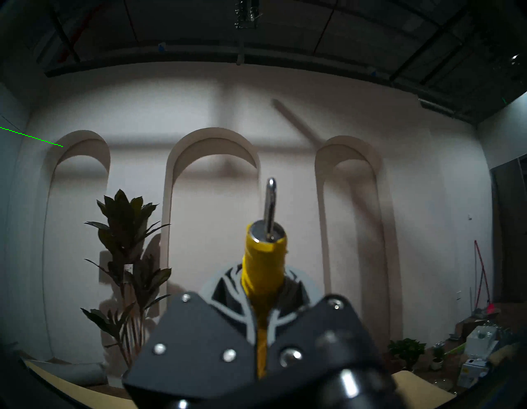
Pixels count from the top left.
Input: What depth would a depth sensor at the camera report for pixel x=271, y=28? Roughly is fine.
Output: 10 feet
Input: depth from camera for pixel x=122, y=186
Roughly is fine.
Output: 5 feet
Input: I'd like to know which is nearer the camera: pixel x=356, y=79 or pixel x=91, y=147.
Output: pixel x=91, y=147
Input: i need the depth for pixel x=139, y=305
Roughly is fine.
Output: 4 feet
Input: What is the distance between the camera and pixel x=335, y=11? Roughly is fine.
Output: 9 feet
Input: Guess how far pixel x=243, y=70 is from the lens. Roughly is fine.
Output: 6 feet
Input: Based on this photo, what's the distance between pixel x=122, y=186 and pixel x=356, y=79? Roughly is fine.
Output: 9 feet
